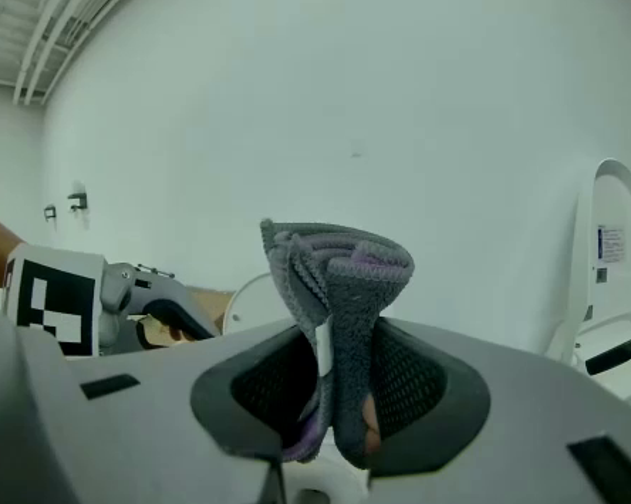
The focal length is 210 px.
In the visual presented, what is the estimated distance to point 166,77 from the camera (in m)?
0.603

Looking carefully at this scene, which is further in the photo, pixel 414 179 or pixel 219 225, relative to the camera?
pixel 219 225

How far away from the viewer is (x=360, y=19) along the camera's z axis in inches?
14.66

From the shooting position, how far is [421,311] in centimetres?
54.6

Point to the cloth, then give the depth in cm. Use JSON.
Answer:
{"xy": [338, 269], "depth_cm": 9.0}

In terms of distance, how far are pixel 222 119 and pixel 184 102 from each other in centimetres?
21.8

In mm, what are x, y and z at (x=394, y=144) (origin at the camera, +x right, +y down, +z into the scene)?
(190, -261, 453)

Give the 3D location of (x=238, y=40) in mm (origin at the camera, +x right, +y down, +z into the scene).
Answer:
(-286, -673, 488)

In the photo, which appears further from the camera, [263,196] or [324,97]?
[263,196]

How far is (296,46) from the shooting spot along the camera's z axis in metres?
0.447

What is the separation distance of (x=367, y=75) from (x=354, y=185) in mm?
295

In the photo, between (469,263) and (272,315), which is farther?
(469,263)

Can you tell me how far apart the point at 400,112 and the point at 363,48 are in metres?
0.215

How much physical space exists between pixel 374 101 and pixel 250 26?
517mm

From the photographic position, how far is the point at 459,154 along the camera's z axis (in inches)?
16.18

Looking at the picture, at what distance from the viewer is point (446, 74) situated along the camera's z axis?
0.359m

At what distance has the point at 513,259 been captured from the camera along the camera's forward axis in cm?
43.4

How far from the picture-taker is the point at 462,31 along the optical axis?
0.984 feet
